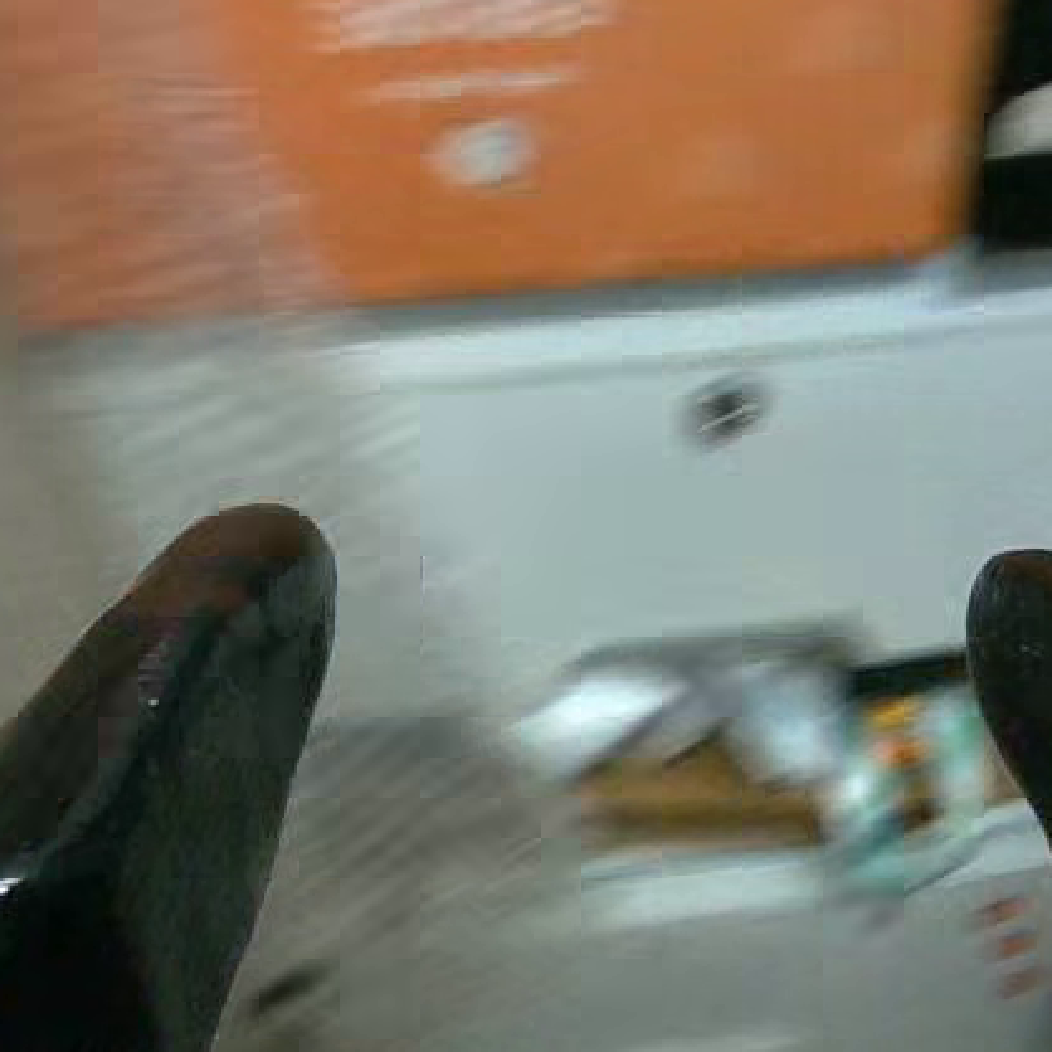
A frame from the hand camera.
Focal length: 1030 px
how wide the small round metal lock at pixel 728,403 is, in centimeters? The small round metal lock at pixel 728,403 has a width of 2.5 cm.
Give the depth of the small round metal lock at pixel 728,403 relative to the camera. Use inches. The z-distance from the camera to the small round metal lock at pixel 728,403 is 13.3 in.
